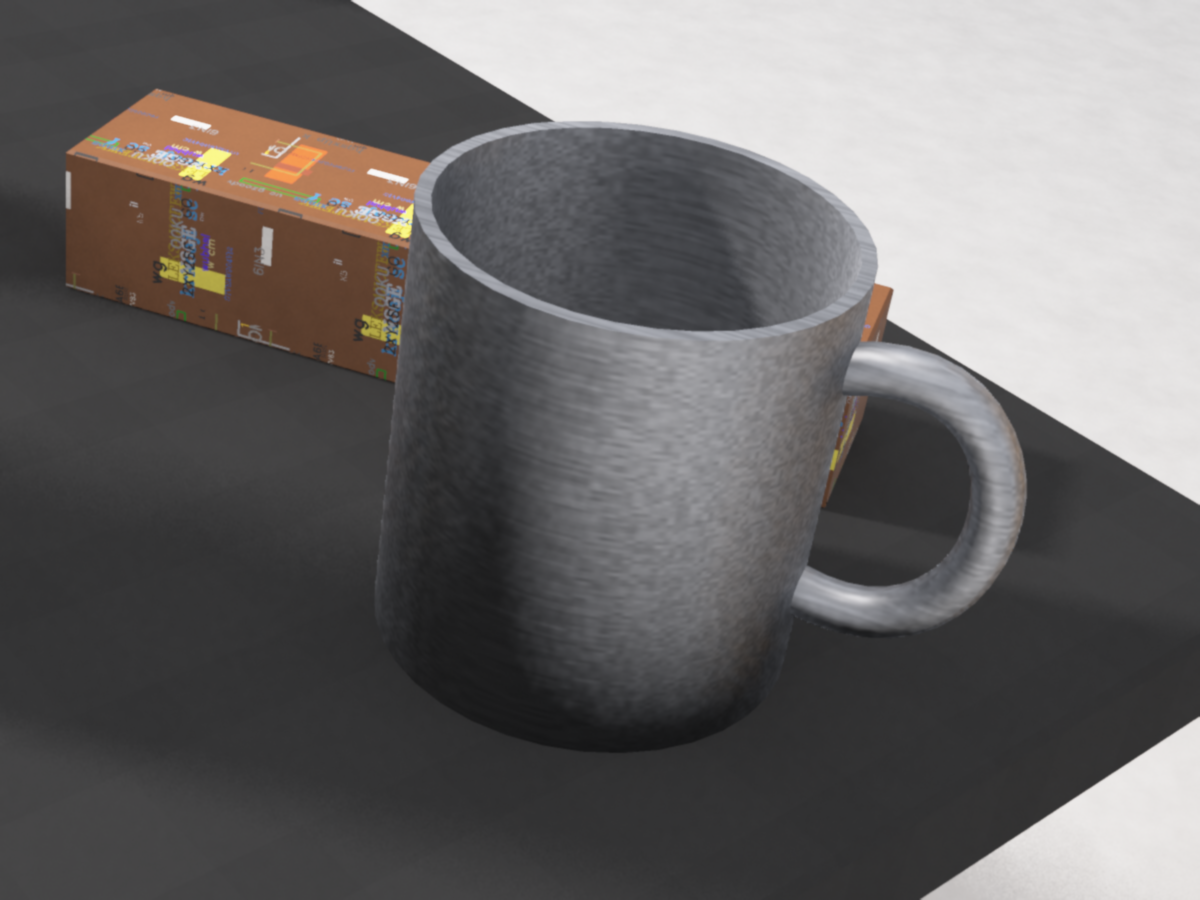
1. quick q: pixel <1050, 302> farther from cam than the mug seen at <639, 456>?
Yes.
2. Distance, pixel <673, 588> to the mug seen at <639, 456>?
3.0 centimeters.
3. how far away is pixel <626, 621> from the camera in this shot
36.8 centimeters.
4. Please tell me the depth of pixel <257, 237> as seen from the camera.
47.5 centimeters.
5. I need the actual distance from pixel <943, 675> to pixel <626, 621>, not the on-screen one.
8.4 centimeters.
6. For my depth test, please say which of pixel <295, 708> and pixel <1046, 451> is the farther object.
Pixel <1046, 451>.
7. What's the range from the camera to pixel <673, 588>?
36.6 centimeters.
